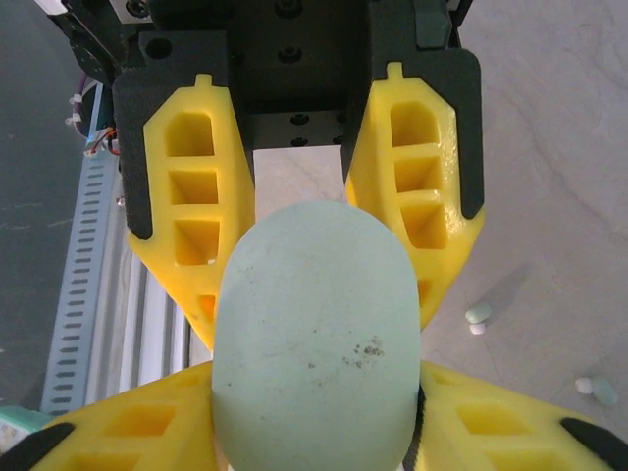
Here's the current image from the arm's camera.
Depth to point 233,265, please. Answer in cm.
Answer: ~7.6 cm
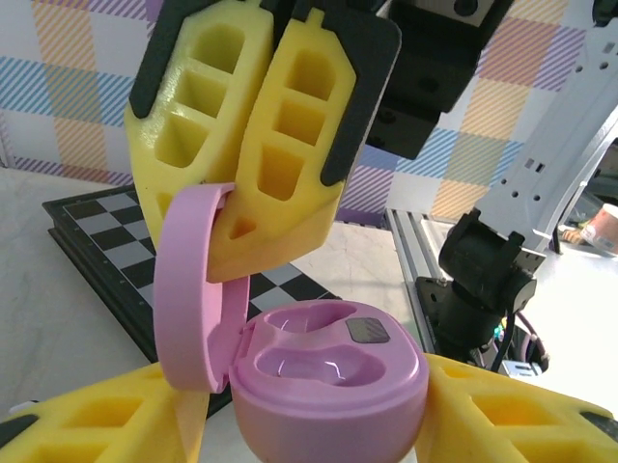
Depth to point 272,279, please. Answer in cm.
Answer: ~42.2 cm
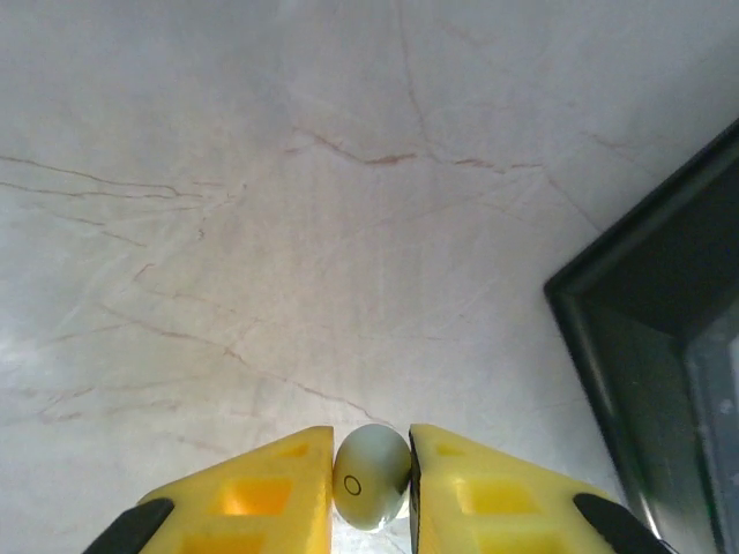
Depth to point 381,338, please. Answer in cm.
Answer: ~11.8 cm
